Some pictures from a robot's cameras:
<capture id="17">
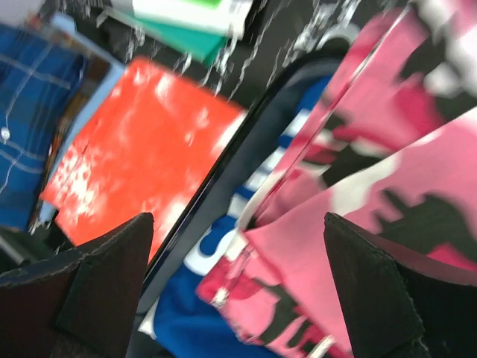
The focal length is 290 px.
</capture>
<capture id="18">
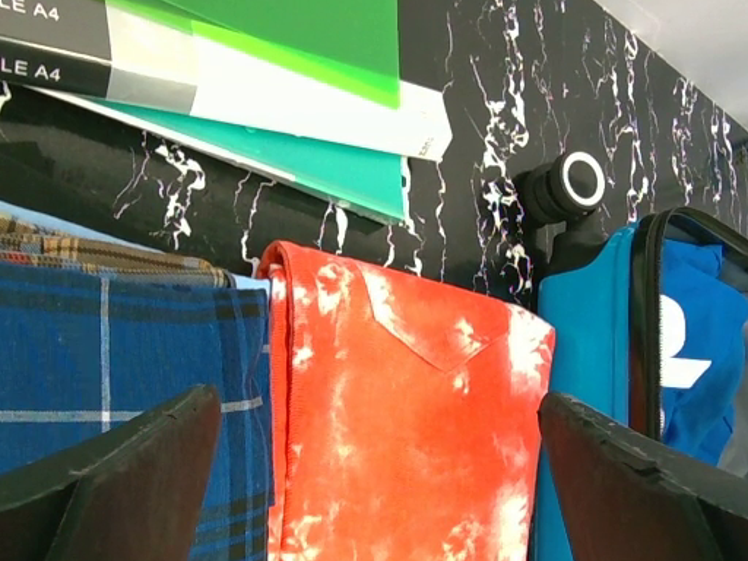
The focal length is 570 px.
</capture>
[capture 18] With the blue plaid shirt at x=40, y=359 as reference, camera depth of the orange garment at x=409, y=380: farther.
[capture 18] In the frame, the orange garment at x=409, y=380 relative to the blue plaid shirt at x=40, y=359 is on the right.
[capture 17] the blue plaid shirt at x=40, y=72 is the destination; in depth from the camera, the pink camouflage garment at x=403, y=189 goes farther
